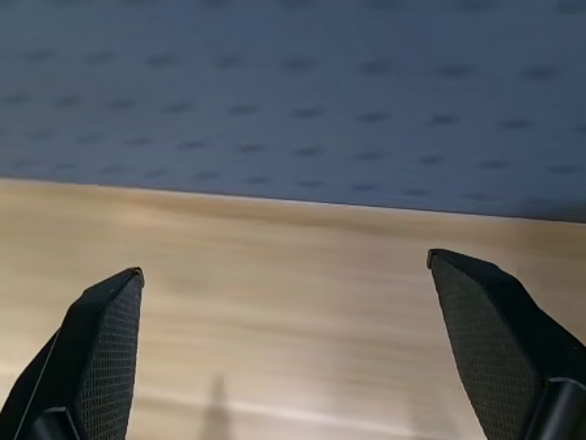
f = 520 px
From the camera's viewpoint, is pixel (406,401) closer in than pixel (109,241)? True or false? true
What's the straight distance from pixel (71,279) over to pixel (315,334)? Tell me briefly. A straight line from pixel (71,279) to pixel (315,334) would be 12 cm long.
Let me know the depth of pixel (356,381). Tell me briefly. From where the picture was taken, pixel (356,381) is about 22 cm away.
